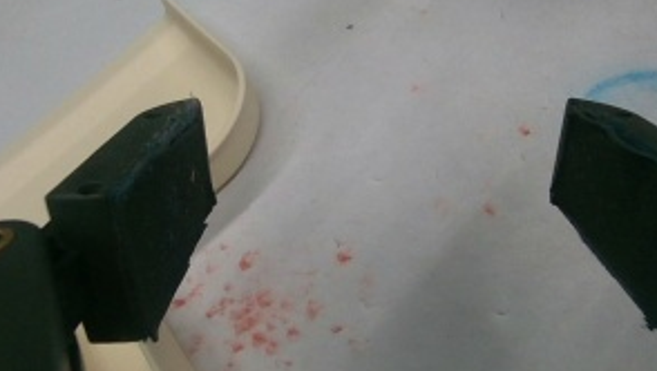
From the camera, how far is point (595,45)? It's about 0.154 metres away.
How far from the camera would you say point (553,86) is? Its depth is about 0.153 metres.
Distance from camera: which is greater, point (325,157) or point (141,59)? My answer is point (141,59).
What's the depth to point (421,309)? I'd say 0.134 metres.
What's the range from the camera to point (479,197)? 0.144 metres.
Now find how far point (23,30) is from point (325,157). I get 0.207 metres.
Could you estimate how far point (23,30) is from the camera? The camera is 0.269 metres from point (23,30).
